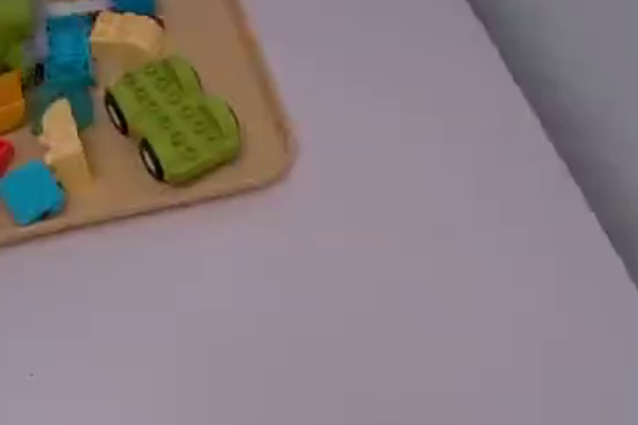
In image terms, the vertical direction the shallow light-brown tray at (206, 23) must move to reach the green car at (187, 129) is down.
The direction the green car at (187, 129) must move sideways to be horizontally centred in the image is right.
